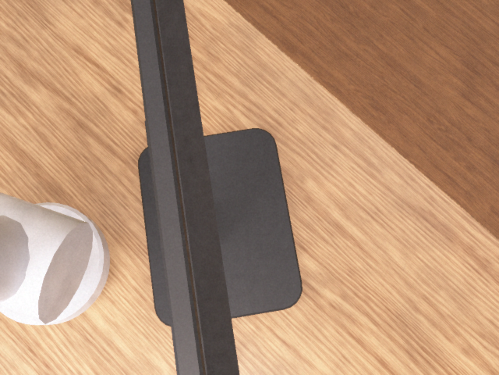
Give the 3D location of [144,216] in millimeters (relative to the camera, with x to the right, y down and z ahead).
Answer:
(-123, 34, 634)

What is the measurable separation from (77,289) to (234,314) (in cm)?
17.2

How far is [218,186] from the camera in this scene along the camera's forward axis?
642 millimetres

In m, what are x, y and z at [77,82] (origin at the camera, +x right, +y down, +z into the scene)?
(-0.219, -0.134, 0.686)

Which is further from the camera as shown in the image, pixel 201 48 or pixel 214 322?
pixel 201 48

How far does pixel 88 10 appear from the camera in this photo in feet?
2.335

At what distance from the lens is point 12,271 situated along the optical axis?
0.452 meters

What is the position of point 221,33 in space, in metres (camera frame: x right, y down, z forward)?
(-0.037, -0.201, 0.703)

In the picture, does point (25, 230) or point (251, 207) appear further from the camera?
point (251, 207)

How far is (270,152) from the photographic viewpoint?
2.138 feet

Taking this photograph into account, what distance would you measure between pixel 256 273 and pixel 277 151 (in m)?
0.149

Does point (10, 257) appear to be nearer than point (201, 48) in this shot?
Yes

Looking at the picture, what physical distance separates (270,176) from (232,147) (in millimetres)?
59

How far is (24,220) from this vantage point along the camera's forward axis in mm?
496

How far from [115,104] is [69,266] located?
0.783 ft

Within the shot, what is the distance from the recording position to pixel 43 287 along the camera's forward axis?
0.479 m

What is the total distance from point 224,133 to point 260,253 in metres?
0.153

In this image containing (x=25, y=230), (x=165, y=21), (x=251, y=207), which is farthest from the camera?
(x=251, y=207)

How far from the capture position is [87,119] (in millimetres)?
674

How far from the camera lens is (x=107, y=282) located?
2.049 ft

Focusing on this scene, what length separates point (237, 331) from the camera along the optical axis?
0.610 m

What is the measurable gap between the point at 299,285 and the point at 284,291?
1.8 centimetres

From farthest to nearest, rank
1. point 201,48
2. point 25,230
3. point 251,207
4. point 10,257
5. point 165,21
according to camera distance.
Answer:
point 201,48 > point 251,207 > point 25,230 > point 10,257 > point 165,21
